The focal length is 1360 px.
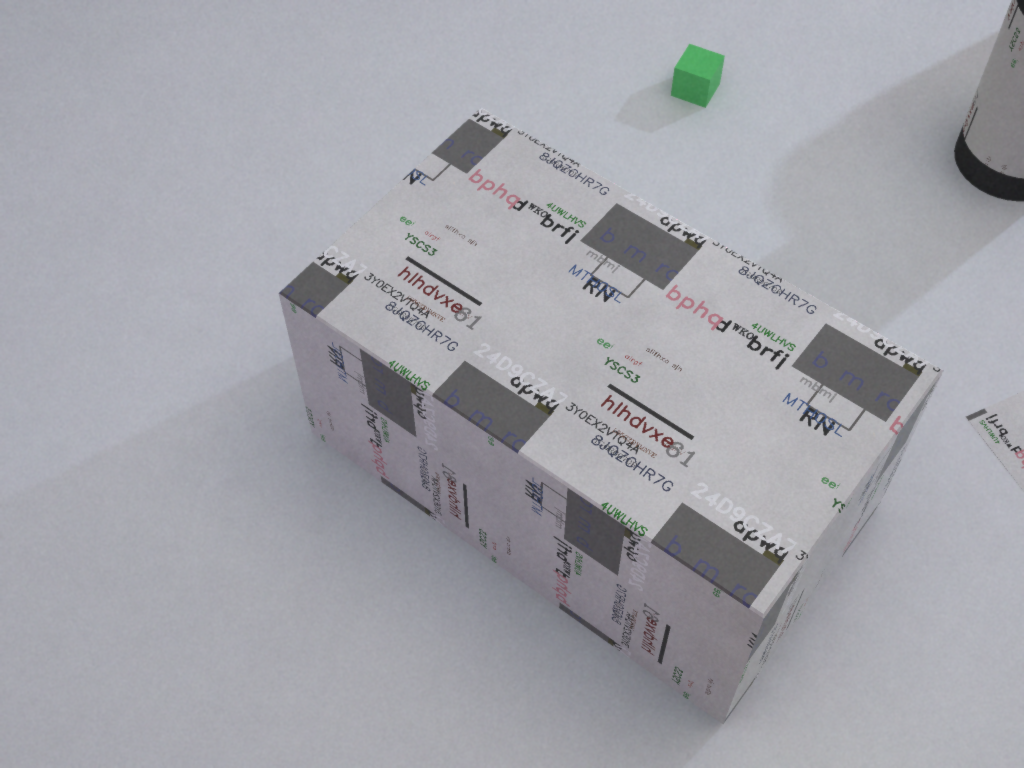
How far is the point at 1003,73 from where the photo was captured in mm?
561

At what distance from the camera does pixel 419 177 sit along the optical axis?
48.9cm

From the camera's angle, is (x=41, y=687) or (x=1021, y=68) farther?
(x=1021, y=68)

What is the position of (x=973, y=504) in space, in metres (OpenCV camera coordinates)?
(0.177, 0.046, 0.521)

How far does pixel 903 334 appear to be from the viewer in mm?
565

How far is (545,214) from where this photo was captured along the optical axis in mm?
479

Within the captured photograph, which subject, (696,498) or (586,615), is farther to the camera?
(586,615)

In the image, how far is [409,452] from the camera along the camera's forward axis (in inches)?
19.10

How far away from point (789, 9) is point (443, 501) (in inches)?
13.03

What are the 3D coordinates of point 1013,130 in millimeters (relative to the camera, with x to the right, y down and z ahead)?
(212, -107, 573)

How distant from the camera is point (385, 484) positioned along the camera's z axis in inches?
20.64

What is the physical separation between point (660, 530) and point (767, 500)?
35 mm

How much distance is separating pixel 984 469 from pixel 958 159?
16.0cm

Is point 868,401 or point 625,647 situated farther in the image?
point 625,647

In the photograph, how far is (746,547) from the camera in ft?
1.338

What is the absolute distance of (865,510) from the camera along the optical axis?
48.3cm

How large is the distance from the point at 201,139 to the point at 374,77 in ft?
0.286
